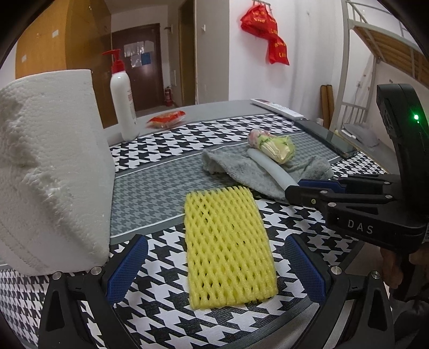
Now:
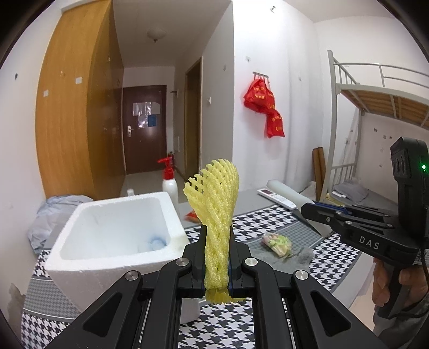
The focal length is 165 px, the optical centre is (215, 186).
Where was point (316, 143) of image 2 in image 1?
[325, 80]
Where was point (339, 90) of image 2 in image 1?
[352, 26]
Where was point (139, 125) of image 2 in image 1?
[132, 65]
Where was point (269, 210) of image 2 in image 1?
[263, 116]
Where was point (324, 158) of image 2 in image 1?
[333, 97]
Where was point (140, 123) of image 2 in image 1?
[133, 63]
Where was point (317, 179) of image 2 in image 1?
[325, 117]
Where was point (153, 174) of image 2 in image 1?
[150, 111]
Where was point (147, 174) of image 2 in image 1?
[144, 112]
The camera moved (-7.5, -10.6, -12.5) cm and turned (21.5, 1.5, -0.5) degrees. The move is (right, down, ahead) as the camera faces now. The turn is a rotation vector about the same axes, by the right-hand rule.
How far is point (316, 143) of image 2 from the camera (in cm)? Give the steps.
Match in image 1: (325, 80)
Lens distortion: too large to triangulate
Estimated depth ≈ 201.6 cm
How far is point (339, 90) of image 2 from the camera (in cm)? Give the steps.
Match in image 1: (352, 26)
Lens distortion: too large to triangulate
Estimated depth ≈ 91.3 cm
